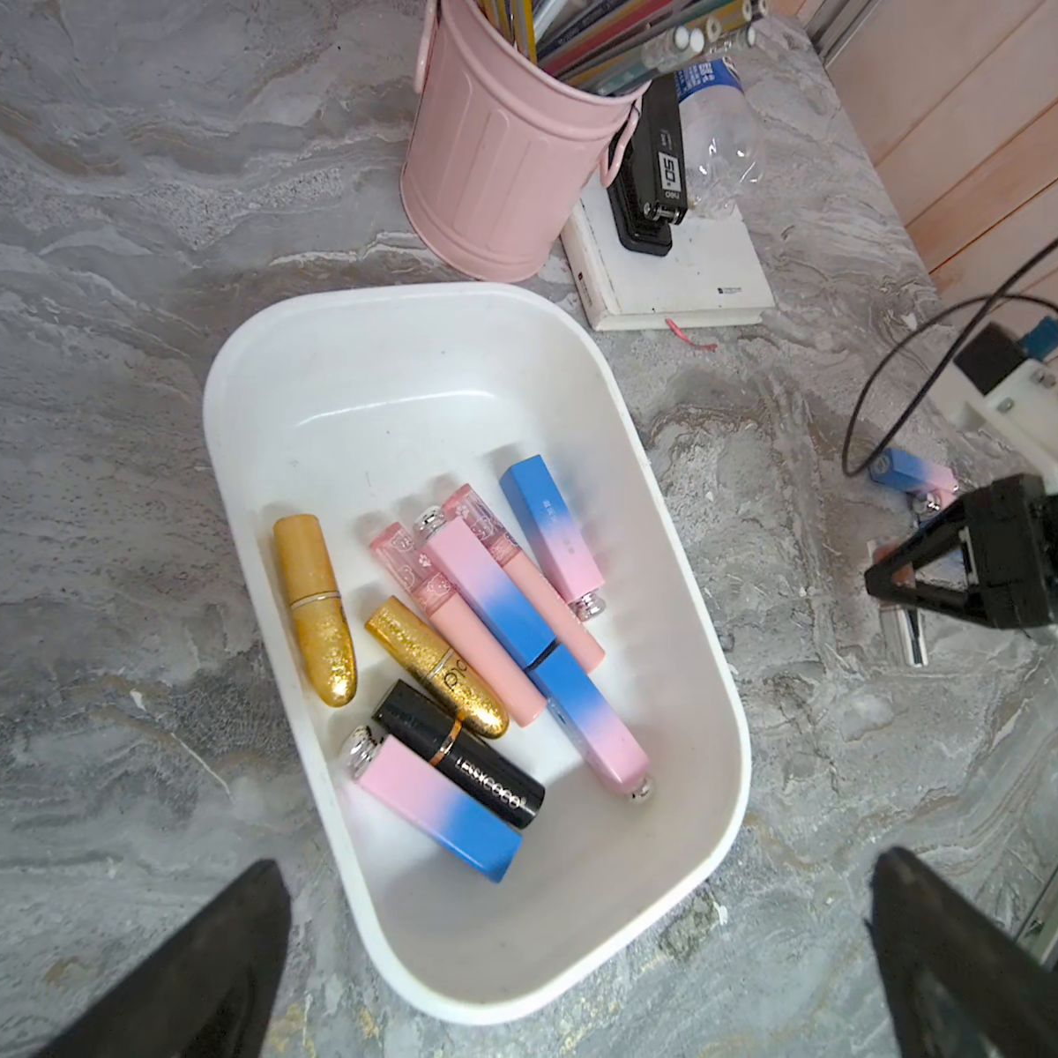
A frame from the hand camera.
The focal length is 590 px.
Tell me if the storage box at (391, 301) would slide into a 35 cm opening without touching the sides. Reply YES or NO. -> YES.
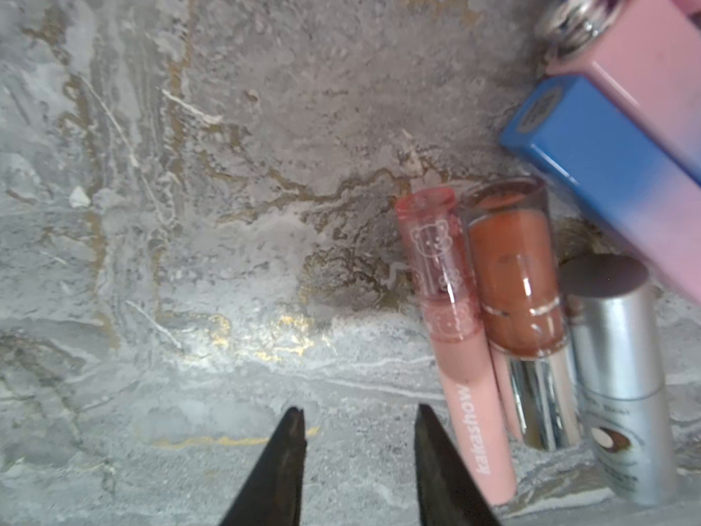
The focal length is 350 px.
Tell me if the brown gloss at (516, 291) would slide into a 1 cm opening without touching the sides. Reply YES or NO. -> NO.
